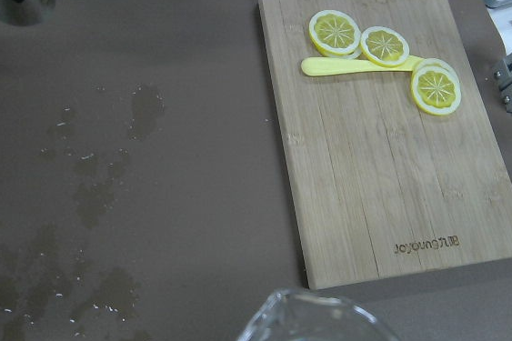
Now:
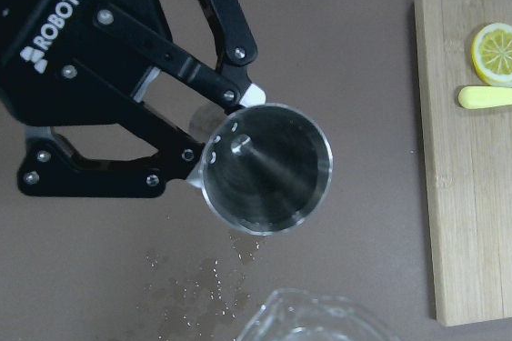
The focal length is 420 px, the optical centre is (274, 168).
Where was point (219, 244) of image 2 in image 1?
[60, 207]
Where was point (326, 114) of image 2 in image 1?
[179, 87]
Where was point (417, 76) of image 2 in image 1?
[267, 58]
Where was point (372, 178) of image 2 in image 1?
[227, 144]
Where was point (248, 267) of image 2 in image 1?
[91, 232]
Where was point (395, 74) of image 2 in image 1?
[245, 56]
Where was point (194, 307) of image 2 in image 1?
[23, 277]
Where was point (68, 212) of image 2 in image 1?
out of view
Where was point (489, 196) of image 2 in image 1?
[345, 154]
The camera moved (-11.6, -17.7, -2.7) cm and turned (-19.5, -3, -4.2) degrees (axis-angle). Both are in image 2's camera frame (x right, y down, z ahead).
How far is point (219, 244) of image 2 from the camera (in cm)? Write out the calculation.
In image 1: (60, 207)
Lens distortion: small
Corrected for the turn = (60, 207) rotated by (19.5, 3, 4.2) degrees = (84, 47)
Shift in y = 47 - 244 = -197 px
Pixels from centre = 47 - 168 = -121 px
Depth = (focal length * move down - pixels from centre * move ahead) / shift = (420 * (-17.7) - (-121) * (-2.7)) / (-197) = (-7434 - 326.7) / (-197) = -7760.7 / (-197) = 39.4 cm
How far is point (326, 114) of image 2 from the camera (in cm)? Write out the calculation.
In image 1: (179, 87)
Lens distortion: small
Corrected for the turn = (179, 87) rotated by (19.5, 3, 4.2) degrees = (203, -84)
Shift in y = -84 - 114 = -198 px
Pixels from centre = -84 - 168 = -252 px
Depth = (focal length * move down - pixels from centre * move ahead) / shift = (420 * (-17.7) - (-252) * (-2.7)) / (-198) = (-7434 - 680.4) / (-198) = -8114.4 / (-198) = 41.0 cm
